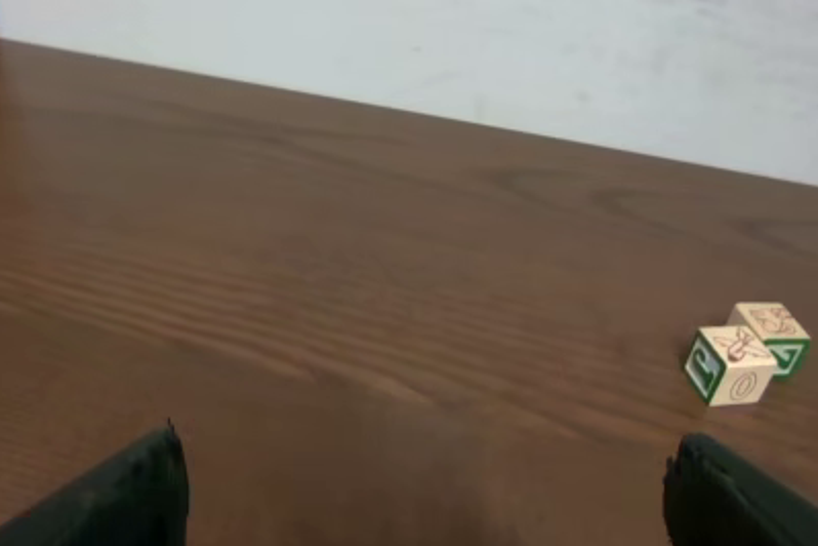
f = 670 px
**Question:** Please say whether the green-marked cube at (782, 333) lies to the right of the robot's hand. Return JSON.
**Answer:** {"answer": true}

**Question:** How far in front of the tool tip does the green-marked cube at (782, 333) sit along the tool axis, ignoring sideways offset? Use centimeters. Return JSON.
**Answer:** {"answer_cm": 22.2}

